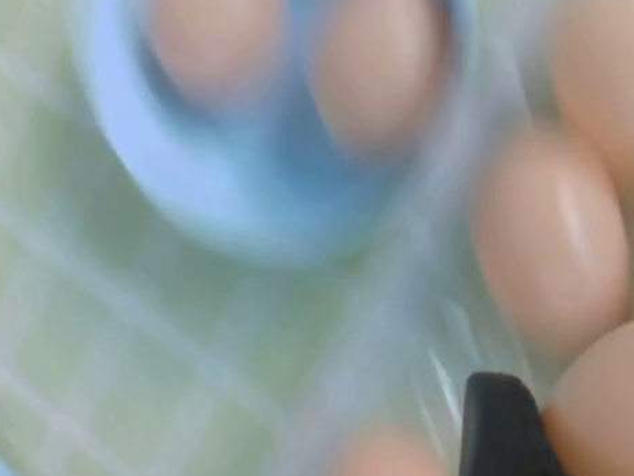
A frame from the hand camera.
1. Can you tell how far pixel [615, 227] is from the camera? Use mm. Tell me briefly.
About 230 mm from the camera.
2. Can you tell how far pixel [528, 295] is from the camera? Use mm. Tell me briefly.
That's 233 mm.
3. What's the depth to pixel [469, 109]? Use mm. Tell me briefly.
Estimated at 265 mm.
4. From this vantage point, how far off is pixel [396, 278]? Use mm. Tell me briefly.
Roughly 289 mm from the viewpoint.
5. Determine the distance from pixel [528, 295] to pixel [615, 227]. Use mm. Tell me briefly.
Just about 30 mm.
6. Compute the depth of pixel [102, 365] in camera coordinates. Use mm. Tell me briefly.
It's 324 mm away.
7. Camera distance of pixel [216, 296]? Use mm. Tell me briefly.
Depth: 312 mm.
